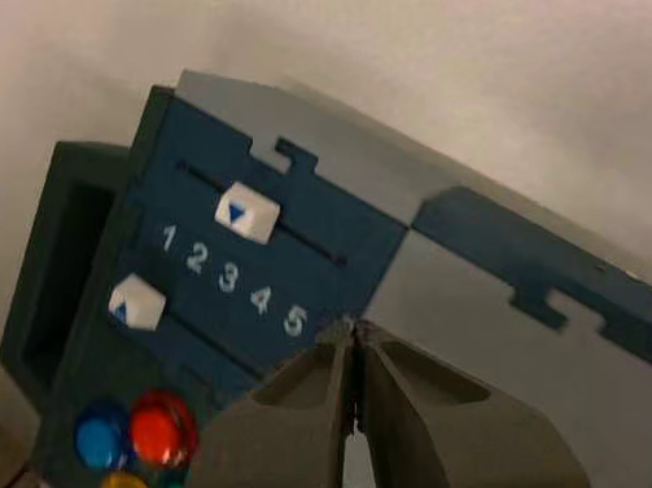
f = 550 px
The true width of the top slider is 2 centimetres.
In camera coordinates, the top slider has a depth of 19 centimetres.
